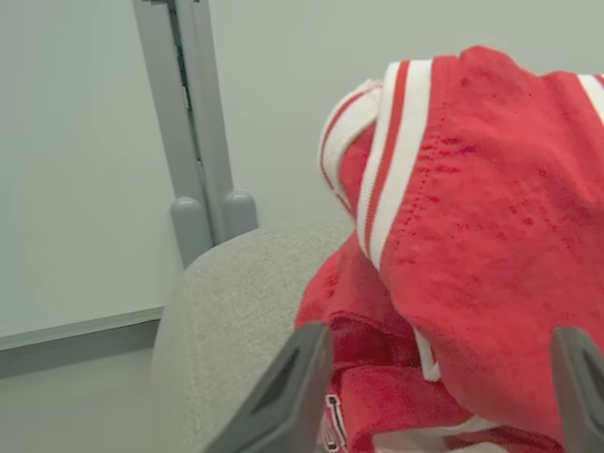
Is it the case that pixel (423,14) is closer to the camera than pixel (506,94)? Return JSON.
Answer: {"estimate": false}
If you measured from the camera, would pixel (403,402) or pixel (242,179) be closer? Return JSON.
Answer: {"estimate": "pixel (403,402)"}
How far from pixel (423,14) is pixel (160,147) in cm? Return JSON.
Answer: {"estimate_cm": 37.4}
